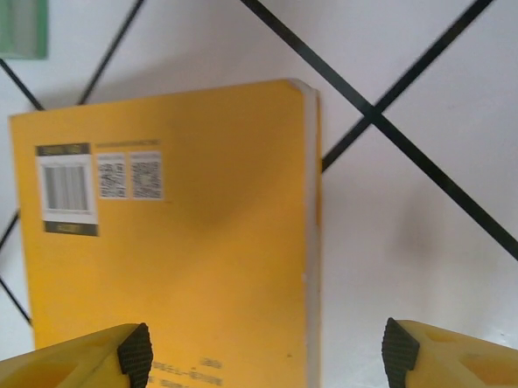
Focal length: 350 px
Please estimate the fingertips' distance from the book at pixel (171, 262).
My estimate: 53 millimetres.

